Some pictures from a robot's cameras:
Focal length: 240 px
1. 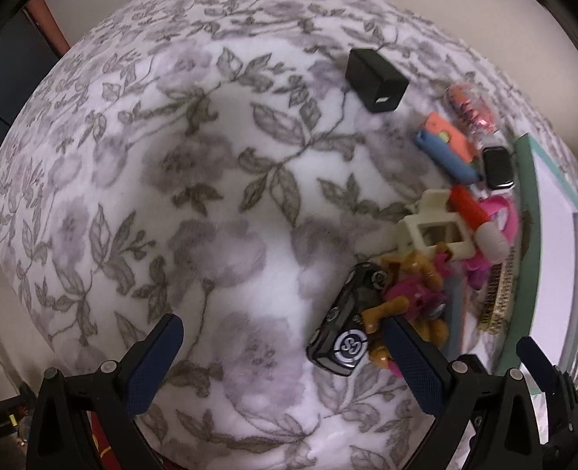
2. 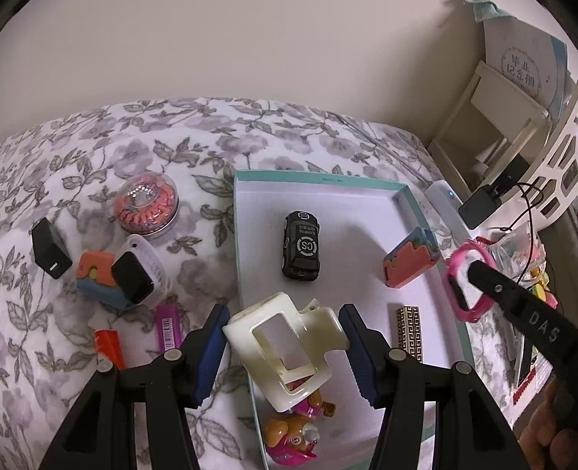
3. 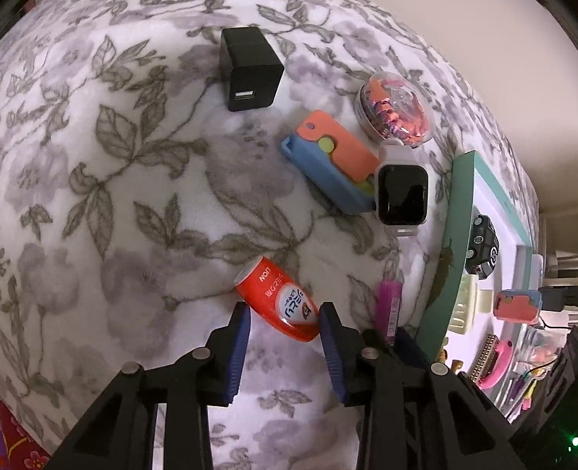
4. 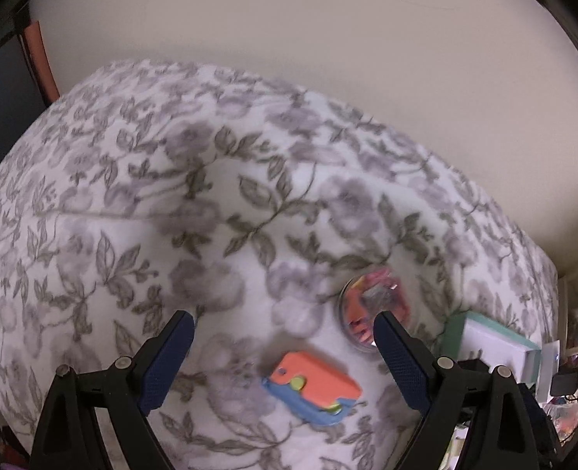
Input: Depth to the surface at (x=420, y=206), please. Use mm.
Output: approximately 258 mm
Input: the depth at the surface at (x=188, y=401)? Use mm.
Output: approximately 144 mm
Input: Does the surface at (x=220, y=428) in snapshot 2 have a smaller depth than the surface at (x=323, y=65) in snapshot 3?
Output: yes
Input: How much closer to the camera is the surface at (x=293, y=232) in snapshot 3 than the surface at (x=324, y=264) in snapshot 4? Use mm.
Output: 67 mm
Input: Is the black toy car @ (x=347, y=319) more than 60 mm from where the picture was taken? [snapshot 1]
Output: yes
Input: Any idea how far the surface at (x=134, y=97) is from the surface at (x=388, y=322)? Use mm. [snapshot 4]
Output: approximately 463 mm
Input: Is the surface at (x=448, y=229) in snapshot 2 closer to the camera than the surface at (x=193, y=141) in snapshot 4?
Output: no
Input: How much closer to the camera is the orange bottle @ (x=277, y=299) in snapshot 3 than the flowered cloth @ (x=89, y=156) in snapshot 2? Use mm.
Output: 131 mm
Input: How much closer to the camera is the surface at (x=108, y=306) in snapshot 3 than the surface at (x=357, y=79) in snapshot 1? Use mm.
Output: 64 mm
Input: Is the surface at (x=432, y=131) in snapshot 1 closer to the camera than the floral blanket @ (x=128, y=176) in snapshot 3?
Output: no
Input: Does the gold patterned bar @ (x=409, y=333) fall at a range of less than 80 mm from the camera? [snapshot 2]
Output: no
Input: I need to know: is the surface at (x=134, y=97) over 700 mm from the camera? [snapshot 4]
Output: no
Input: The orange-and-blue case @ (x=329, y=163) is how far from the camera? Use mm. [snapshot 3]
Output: approximately 137 mm
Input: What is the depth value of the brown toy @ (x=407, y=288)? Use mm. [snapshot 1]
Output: approximately 113 mm
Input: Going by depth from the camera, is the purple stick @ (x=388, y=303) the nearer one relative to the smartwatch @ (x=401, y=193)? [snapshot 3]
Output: no
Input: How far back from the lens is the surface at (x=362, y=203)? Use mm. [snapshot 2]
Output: approximately 298 mm
